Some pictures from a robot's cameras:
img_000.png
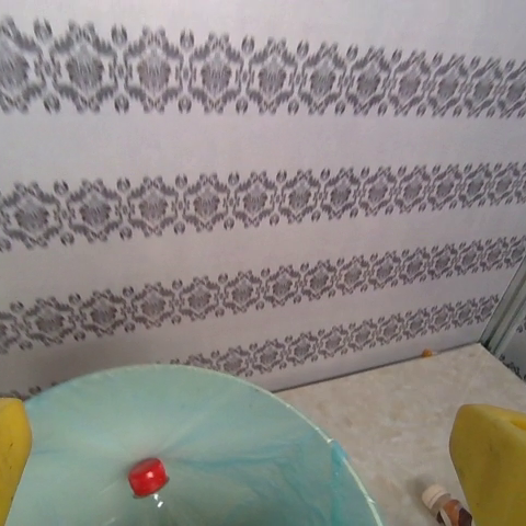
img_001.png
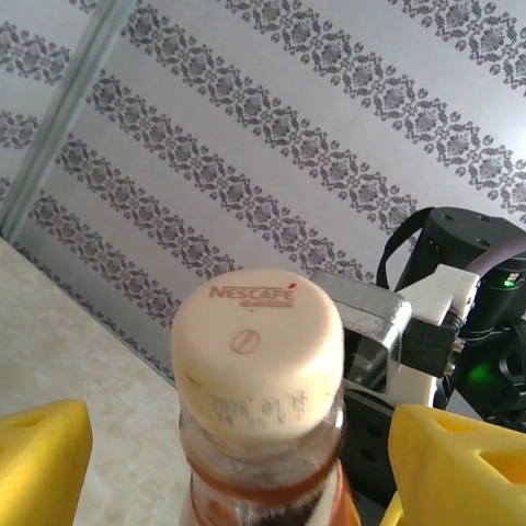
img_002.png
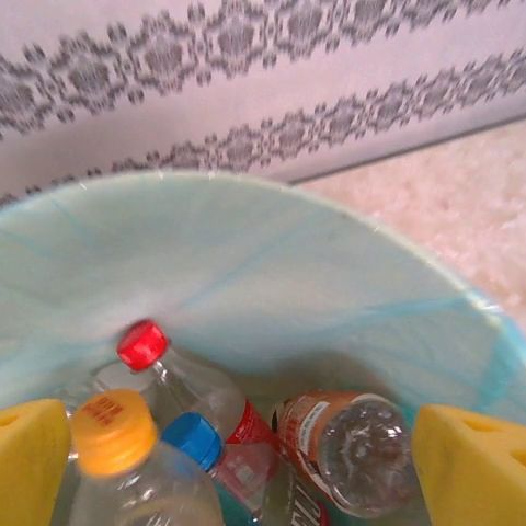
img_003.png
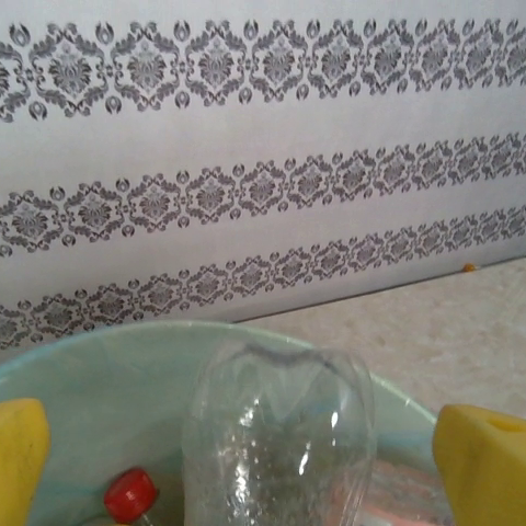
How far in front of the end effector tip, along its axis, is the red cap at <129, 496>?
10.7 centimetres
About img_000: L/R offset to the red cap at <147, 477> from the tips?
left: 7.7 centimetres
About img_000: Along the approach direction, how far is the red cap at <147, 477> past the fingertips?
17.4 centimetres
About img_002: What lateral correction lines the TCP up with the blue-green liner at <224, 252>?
left: 0.8 centimetres
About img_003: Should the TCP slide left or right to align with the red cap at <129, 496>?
left
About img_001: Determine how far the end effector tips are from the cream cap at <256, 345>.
3.0 centimetres
